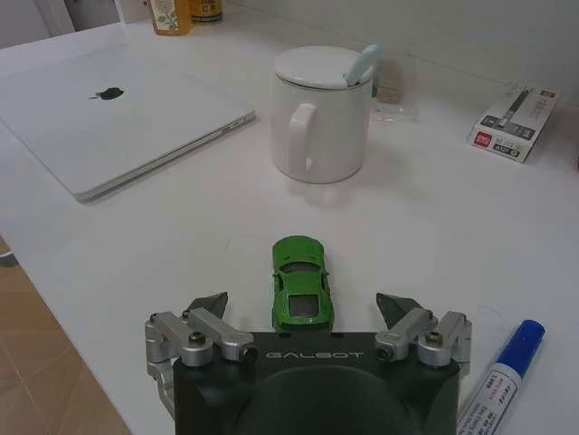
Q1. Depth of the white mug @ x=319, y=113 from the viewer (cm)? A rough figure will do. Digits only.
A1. 28

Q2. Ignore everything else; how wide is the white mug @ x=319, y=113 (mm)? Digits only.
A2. 86

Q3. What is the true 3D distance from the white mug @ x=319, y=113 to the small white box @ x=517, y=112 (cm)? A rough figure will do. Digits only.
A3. 25

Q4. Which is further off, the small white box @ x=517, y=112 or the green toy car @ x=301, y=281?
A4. small white box

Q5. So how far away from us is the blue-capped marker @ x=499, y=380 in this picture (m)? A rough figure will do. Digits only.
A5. 0.19

